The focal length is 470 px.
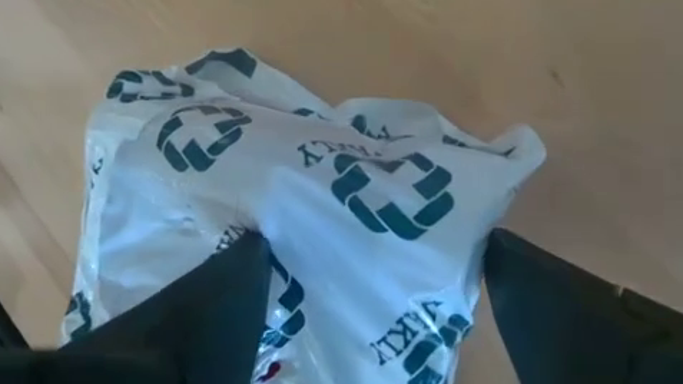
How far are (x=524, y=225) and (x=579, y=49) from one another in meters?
0.04

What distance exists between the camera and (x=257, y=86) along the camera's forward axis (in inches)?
4.92

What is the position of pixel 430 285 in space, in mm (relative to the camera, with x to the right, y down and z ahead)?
(19, 20, 98)

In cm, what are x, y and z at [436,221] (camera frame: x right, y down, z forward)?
(2.0, 0.6, 9.6)

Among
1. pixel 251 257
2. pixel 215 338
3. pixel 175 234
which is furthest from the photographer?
pixel 175 234

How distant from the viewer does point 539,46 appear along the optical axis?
0.298ft

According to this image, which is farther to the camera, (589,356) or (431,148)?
(431,148)

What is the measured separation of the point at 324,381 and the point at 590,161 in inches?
3.04

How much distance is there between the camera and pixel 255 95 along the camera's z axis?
125mm

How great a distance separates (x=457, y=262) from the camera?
3.74 inches

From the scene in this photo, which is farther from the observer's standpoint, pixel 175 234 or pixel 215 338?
pixel 175 234

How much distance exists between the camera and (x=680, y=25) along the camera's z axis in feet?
0.26

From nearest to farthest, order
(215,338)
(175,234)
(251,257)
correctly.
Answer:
(215,338) → (251,257) → (175,234)

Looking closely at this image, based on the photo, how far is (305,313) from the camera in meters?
0.11

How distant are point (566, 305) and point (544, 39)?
0.168 ft

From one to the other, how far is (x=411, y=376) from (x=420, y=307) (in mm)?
18

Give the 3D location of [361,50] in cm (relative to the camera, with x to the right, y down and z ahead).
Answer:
(0.5, -3.4, 10.9)

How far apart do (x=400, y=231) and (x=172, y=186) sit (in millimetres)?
54

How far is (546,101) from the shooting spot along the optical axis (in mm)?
93

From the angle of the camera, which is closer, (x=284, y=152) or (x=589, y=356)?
(x=589, y=356)

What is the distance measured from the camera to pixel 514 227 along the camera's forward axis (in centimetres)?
10.4

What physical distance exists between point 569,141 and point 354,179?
0.04 metres

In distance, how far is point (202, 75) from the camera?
0.13 m
